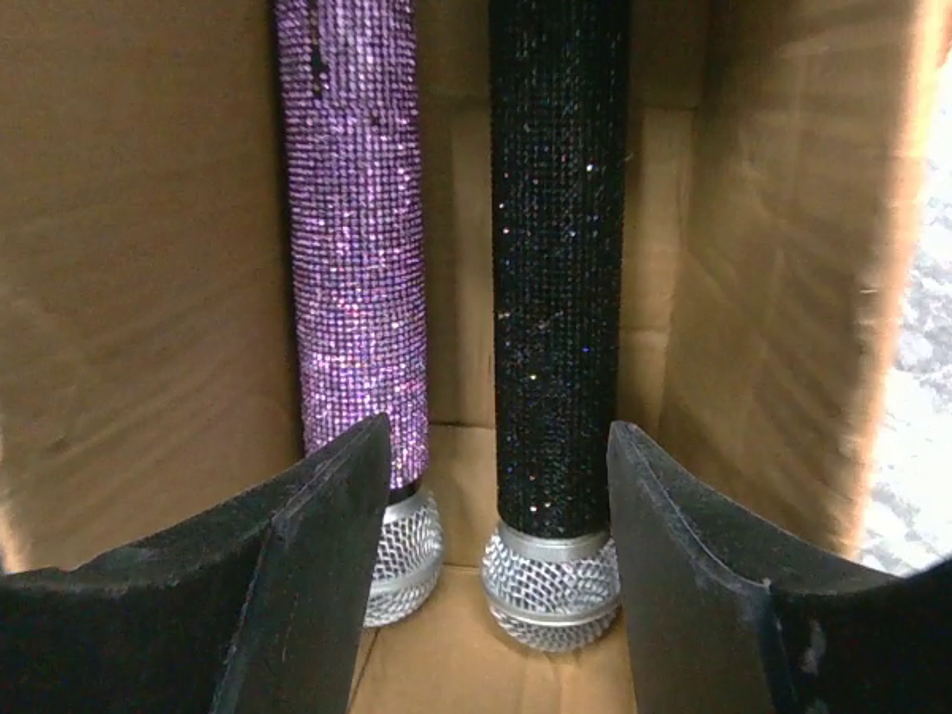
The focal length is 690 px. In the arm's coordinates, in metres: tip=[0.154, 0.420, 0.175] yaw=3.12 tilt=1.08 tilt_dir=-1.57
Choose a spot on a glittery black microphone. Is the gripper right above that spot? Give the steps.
Glittery black microphone: pixel (559, 8)
Going straight down, the gripper lands at: (512, 442)
Error right in the image ≈ 0.014 m
Error up in the image ≈ 0.102 m
Image right, in the arm's axes = (cos(yaw), sin(yaw)) = (cos(3.12), sin(3.12)) = (-1.000, 0.022)
Image up, in the arm's axes = (-sin(yaw), cos(yaw)) = (-0.022, -1.000)
Move = error right × image right + error up × image up = 0.014 × (-1.000, 0.022) + 0.102 × (-0.022, -1.000) = (-0.016, -0.102) m
Target = tip + move = (0.154, 0.420) + (-0.016, -0.102) = (0.138, 0.318) m
Distance to move = √((-0.016)² + (-0.102)²) = 0.103 m
Lined up (within 0.02 m)? 0.103 ≥ 0.02, so no
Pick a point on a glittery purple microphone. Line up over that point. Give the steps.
Glittery purple microphone: pixel (340, 0)
Going straight down, the gripper lands at: (512, 442)
Error right in the image ≈ -0.042 m
Error up in the image ≈ 0.109 m
Image right, in the arm's axes = (cos(yaw), sin(yaw)) = (cos(3.12), sin(3.12)) = (-1.000, 0.022)
Image up, in the arm's axes = (-sin(yaw), cos(yaw)) = (-0.022, -1.000)
Move = error right × image right + error up × image up = -0.042 × (-1.000, 0.022) + 0.109 × (-0.022, -1.000) = (0.040, -0.110) m
Target = tip + move = (0.154, 0.420) + (0.040, -0.110) = (0.194, 0.310) m
Distance to move = √(0.040² + (-0.110)²) = 0.117 m
Already lined up (within 0.02 m)? 0.117 ≥ 0.02, so no
